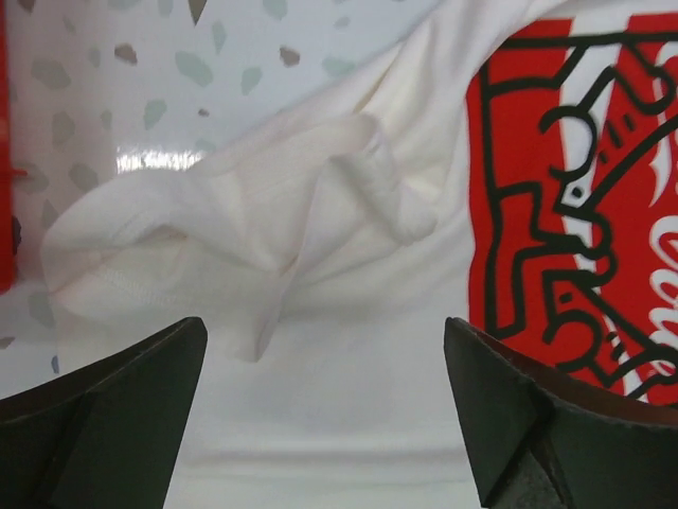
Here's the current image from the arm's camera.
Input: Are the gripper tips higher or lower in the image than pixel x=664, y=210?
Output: Lower.
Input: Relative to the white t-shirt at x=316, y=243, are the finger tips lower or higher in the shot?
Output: Lower.
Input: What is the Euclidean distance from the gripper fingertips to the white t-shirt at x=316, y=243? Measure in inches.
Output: 3.2 inches.
